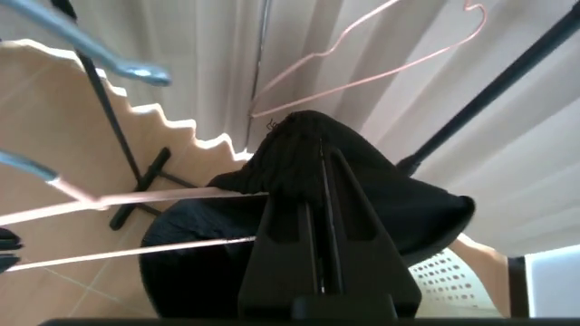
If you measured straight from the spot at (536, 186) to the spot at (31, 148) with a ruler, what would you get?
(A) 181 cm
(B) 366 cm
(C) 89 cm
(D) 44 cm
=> A
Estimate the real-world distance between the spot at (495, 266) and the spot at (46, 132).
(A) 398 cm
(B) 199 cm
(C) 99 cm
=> B
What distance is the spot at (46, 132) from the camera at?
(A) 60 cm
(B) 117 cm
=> B
